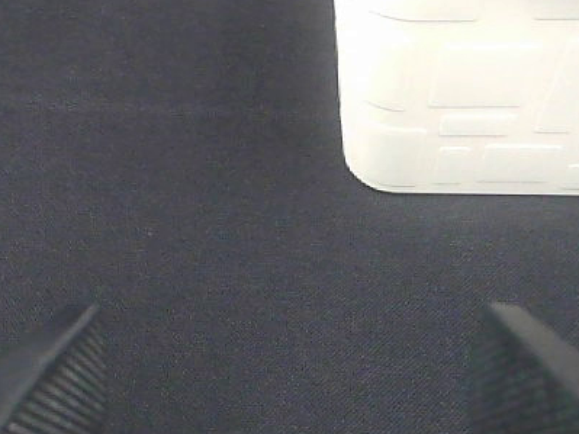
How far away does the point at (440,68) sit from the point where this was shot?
Maybe 34.4 cm.

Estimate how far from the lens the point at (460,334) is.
Estimated at 38.3 cm.

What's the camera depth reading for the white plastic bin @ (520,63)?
Depth: 33.9 cm.

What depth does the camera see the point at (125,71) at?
Roughly 50.3 cm from the viewpoint.

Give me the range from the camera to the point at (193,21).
Maybe 53.4 cm.

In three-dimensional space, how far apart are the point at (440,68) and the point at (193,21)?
About 25.0 cm, straight-line.

